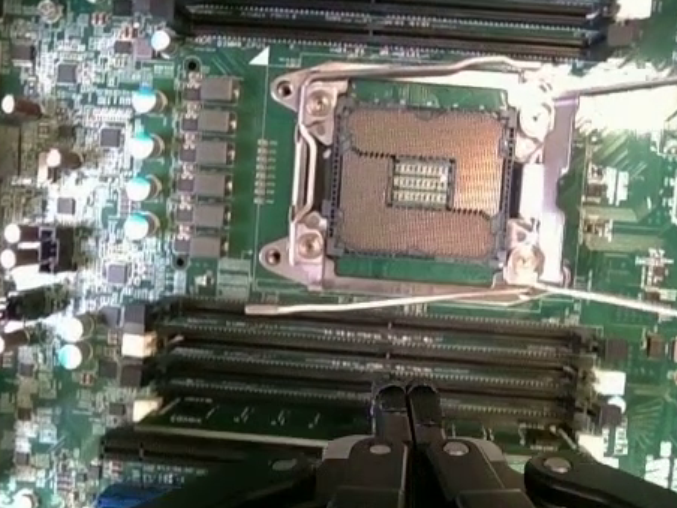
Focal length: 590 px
> Could you tell me how far apart the spot at pixel (502,63) and the spot at pixel (44,18) really are? Use mm. Roughly is fine. Digits only.
155
> Please tell me whether the spot at pixel (415,403) or the spot at pixel (20,233) is farther from the camera.
spot at pixel (20,233)
> From this vantage point, how far off is the spot at pixel (656,189)? Use mm. Roughly is fine. Digits only.
188
> What's the depth of the spot at pixel (72,421) in this frame? Use mm. Roughly is fine. Digits only.
210
> Estimate the camera's range to the spot at pixel (196,203). Use mm. Roughly is fine. Digits only.
198
> What's the straight distance from the spot at pixel (72,421) over to the spot at pixel (20,233)? Use mm. Roughly is fine. Digits only.
68
